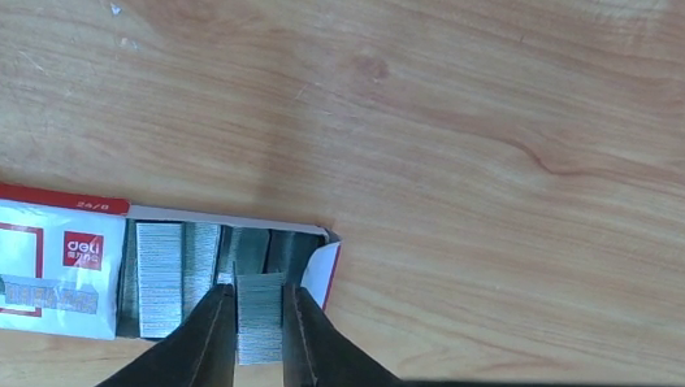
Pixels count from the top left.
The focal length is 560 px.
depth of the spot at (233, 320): 5 inches.
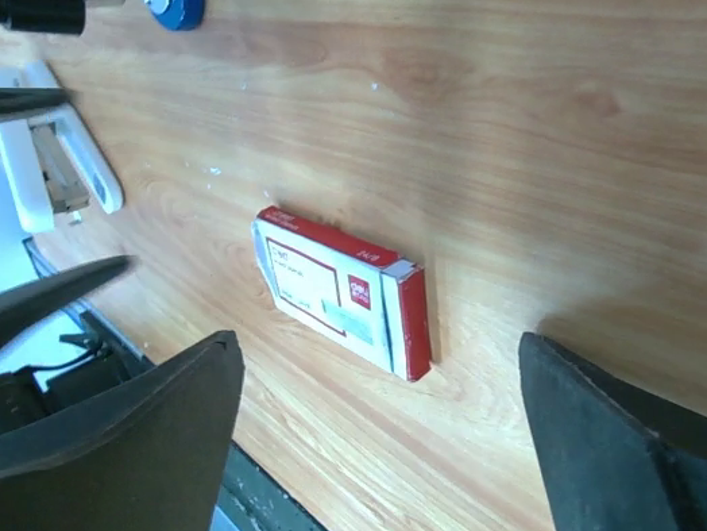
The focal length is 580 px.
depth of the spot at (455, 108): 5 inches.
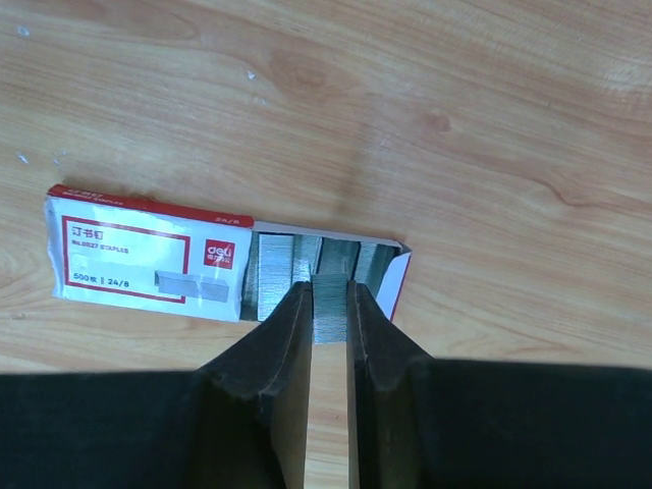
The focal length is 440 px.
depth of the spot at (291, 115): 6 inches.
